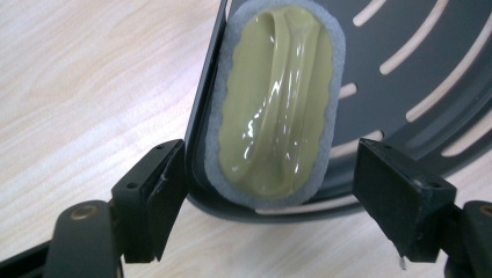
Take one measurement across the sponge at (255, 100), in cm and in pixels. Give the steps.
True size ≈ 7.8 cm
Edge pixels: (213, 94), (334, 112)
Apparent size = sqrt((334 - 213)^2 + (112 - 94)^2) = 122 px
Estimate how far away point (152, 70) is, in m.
0.18
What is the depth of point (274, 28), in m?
0.14
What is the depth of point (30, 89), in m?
0.17
